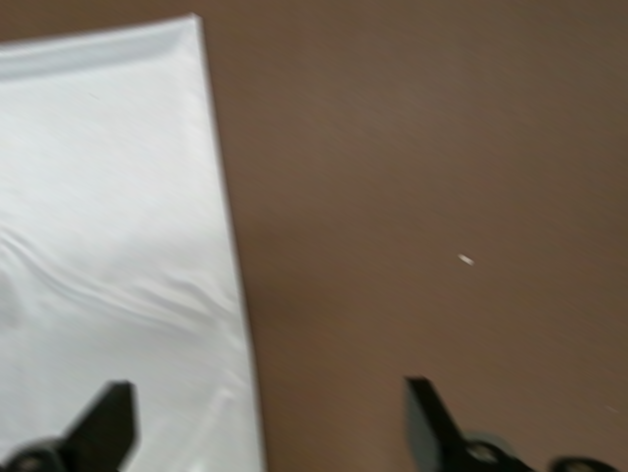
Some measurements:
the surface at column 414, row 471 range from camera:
64.7 cm
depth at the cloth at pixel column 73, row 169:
58.3 cm
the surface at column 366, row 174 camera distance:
58.8 cm
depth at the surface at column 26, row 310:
60.9 cm
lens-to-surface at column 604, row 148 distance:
58.5 cm
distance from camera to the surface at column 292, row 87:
57.2 cm
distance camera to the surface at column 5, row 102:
57.0 cm
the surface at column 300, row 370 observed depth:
62.6 cm
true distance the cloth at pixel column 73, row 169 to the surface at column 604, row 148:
68.4 cm
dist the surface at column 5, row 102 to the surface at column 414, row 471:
73.5 cm
